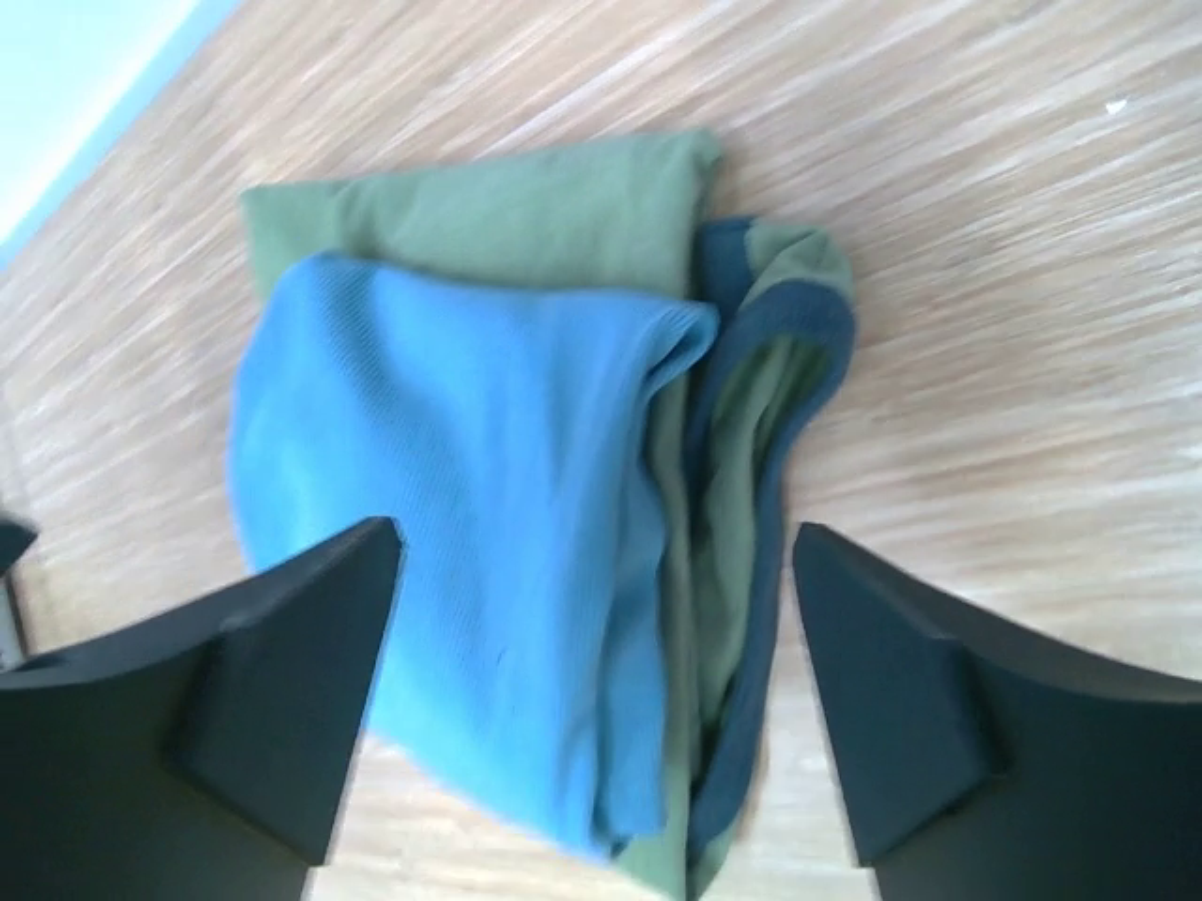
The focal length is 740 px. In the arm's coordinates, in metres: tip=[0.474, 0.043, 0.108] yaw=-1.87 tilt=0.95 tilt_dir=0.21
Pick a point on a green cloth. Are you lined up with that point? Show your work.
Green cloth: at (598, 214)
Spot straight below the gripper: (735, 496)
Offset right in the image ≈ -0.041 m
Offset up in the image ≈ 0.081 m
Image right, in the arm's axes = (cos(yaw), sin(yaw)) = (cos(-1.87), sin(-1.87)) = (-0.295, -0.956)
Image up, in the arm's axes = (-sin(yaw), cos(yaw)) = (0.956, -0.295)
Move = offset right * image right + offset up * image up = -0.041 * (-0.295, -0.956) + 0.081 * (0.956, -0.295) = (0.090, 0.015) m
Target = tip + move = (0.474, 0.043) + (0.090, 0.015) = (0.564, 0.058) m
Distance to move = sqrt(0.090^2 + 0.015^2) = 0.091 m
Lined up (within 0.02 m)? 0.091 >= 0.02, so no
